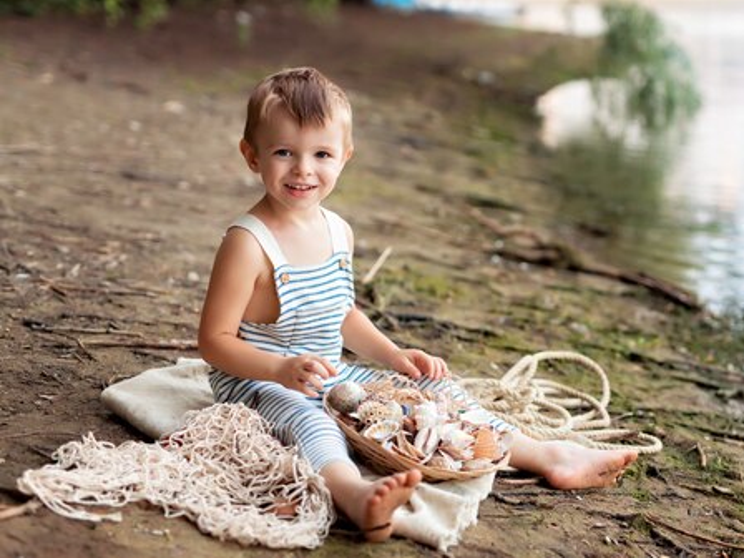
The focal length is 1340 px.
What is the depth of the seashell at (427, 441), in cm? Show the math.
Opposite edges: (428, 427), (428, 456)
Physical size ≈ 7.0 cm
Size in pixels = 456 - 427 = 29 px
Distance from the camera = focal length · physical size / size in pixels = 1340 · 7.0 / 29 = 323.4 cm
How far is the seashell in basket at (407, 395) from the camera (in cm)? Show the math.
Opposite edges: (392, 397), (426, 397)
Physical size ≈ 8.6 cm
Size in pixels = 426 - 392 = 34 px
Distance from the camera = focal length · physical size / size in pixels = 1340 · 8.6 / 34 = 338.9 cm
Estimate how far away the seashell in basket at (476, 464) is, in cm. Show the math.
Opposite edges: (459, 469), (498, 464)
Physical size ≈ 9.5 cm
Size in pixels = √((498 - 459)² + (469 - 464)²) = 39 px
Distance from the camera = focal length · physical size / size in pixels = 1340 · 9.5 / 39 = 326.4 cm
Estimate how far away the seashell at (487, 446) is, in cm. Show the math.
Opposite edges: (487, 428), (487, 460)
Physical size ≈ 8.0 cm
Size in pixels = 460 - 428 = 32 px
Distance from the camera = focal length · physical size / size in pixels = 1340 · 8.0 / 32 = 335.0 cm
